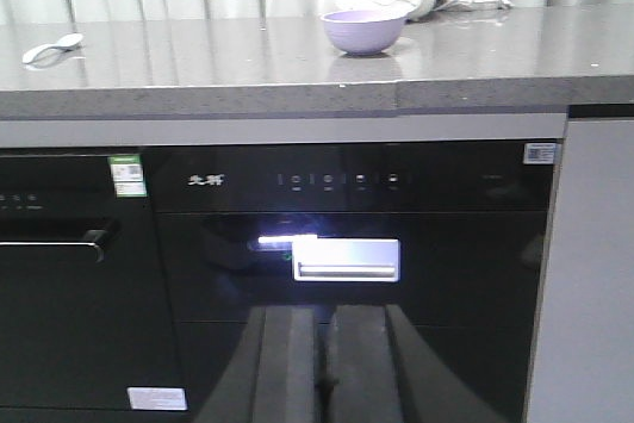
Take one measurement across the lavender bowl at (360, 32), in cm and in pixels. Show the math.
Real span ≈ 11.6 cm
Opposite edges: (325, 32), (401, 32)
Apparent span = 401 - 325 = 76 px
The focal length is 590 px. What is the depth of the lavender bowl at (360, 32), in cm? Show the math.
Depth = focal length × real span / apparent span = 590 × 11.6 / 76 = 90.1 cm
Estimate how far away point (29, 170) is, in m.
0.893
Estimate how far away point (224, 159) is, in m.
0.866
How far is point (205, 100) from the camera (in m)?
0.818
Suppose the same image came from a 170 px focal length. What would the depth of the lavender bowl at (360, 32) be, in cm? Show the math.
Depth = focal length × real span / apparent span = 170 × 11.6 / 76 = 25.9 cm
